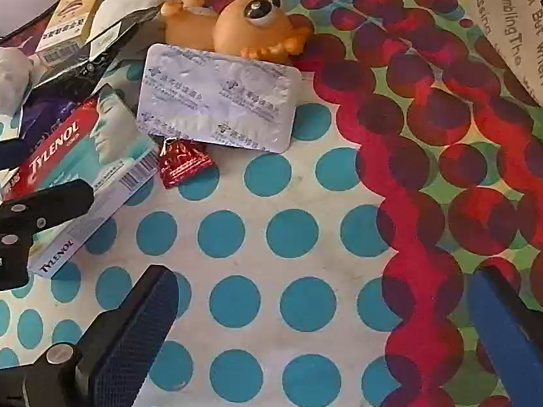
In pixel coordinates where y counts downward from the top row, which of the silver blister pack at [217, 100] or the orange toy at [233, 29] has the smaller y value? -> the orange toy
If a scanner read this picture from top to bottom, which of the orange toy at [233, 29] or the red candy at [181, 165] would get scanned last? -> the red candy
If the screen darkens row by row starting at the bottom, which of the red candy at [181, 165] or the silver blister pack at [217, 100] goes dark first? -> the red candy
